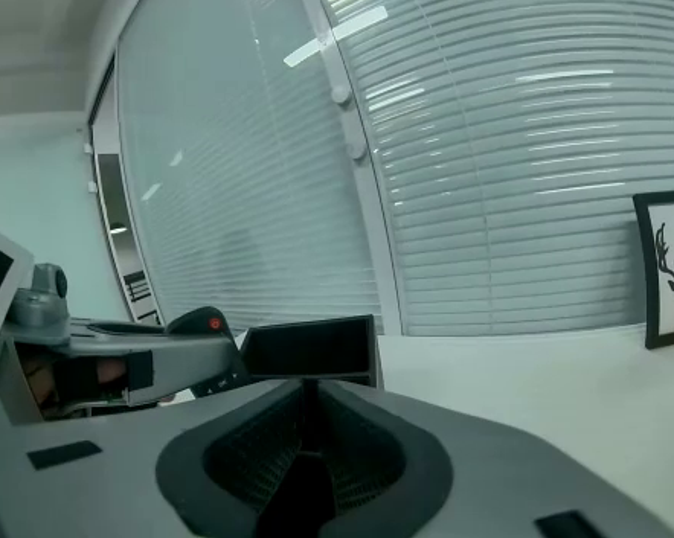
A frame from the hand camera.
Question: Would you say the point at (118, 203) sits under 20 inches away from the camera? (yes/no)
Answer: No.

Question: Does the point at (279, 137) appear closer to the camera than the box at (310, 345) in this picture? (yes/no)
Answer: No.

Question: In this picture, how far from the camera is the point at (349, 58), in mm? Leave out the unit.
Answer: 330

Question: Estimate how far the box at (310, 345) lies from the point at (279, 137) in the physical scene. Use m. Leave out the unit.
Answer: 0.420

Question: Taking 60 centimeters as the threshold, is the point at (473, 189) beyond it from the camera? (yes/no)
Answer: No.

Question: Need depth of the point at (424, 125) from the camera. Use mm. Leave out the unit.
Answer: 324

